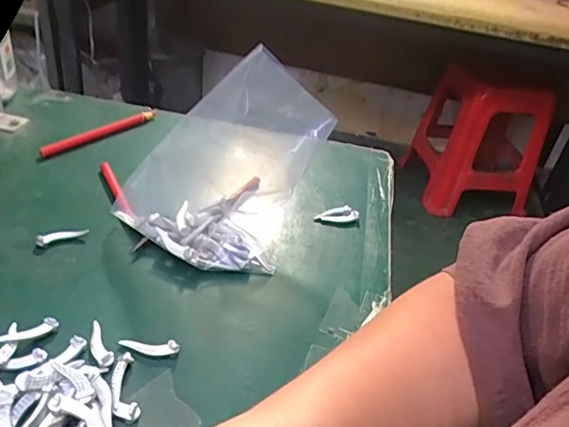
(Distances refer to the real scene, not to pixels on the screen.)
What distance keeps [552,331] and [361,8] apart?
3.393ft

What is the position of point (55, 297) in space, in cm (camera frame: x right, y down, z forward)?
(-16.3, 5.9, 36.3)

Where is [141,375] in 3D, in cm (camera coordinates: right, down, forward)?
(-9.0, 10.2, 32.2)

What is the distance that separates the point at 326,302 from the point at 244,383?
3.81 inches

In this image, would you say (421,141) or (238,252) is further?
(421,141)

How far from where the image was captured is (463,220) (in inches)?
78.21

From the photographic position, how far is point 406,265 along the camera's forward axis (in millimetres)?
1722

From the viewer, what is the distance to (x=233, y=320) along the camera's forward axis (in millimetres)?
368

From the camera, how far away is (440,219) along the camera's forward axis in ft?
6.322

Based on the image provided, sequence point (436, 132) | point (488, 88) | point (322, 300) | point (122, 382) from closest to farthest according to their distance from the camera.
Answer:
point (122, 382) < point (322, 300) < point (488, 88) < point (436, 132)

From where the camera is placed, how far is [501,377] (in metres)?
0.278

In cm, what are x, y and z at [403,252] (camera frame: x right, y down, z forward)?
(40.1, 13.3, 172.6)

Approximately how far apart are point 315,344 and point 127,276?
0.151 meters

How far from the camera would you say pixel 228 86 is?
0.360 meters

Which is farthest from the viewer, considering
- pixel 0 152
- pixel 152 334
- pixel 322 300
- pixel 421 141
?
pixel 421 141

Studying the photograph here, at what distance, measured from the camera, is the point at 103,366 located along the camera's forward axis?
1.051 feet

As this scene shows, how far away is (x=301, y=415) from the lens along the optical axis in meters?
0.228

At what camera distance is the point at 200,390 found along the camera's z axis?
32.2cm

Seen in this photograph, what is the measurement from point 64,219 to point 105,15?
58.47 inches

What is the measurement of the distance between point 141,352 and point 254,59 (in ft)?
0.671

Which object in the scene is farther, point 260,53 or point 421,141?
point 421,141

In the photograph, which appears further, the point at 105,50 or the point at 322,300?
the point at 105,50

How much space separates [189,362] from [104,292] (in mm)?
87
